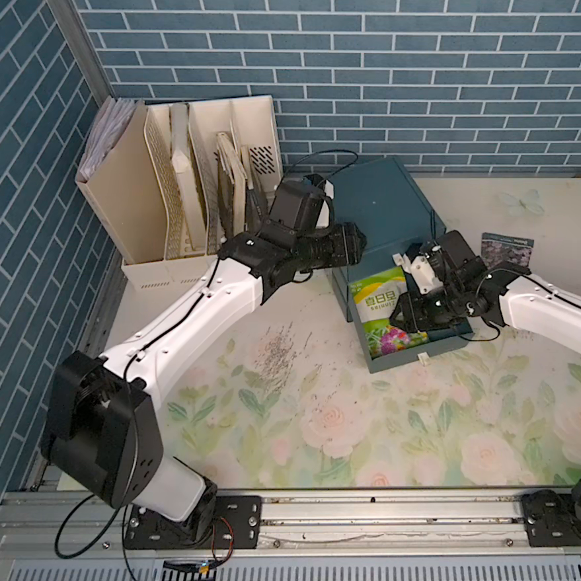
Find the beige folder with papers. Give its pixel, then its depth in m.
(119, 166), 0.847 m
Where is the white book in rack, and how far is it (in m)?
(182, 158), 0.889 m
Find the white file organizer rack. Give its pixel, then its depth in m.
(222, 161), 0.971 m
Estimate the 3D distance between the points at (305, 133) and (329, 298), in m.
0.409
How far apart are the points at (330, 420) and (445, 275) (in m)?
0.352
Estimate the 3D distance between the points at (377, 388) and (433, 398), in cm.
10.2
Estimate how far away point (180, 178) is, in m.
0.902
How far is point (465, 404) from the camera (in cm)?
87.5
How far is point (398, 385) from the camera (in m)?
0.898
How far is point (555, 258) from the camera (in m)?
1.069
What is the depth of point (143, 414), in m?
0.420
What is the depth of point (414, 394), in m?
0.888
